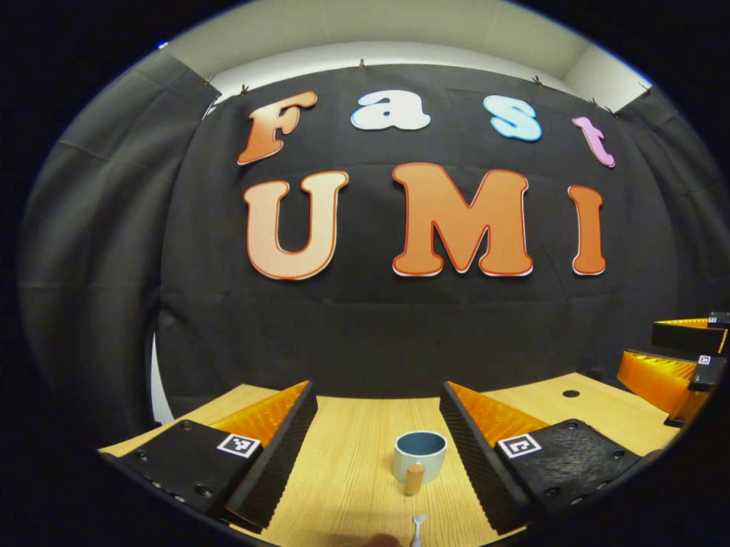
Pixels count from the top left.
Question: Which object has the greater depth, pixel 194,210 or pixel 238,425?
Answer: I'd go with pixel 194,210.

Question: Need the closer of pixel 361,447 and pixel 484,237 to the camera.
Answer: Looks like pixel 361,447.

Question: distance from pixel 391,209 to pixel 238,425?
Answer: About 0.522 meters, straight-line.

Question: From where this photo was taken, how far away is pixel 391,209?
Answer: About 0.525 meters from the camera.

Question: Where along the depth axis is pixel 183,325, counting from the camera?
Answer: 0.582 meters or so.

Question: How far is pixel 361,447 from pixel 489,122?
Answer: It's about 0.937 meters.

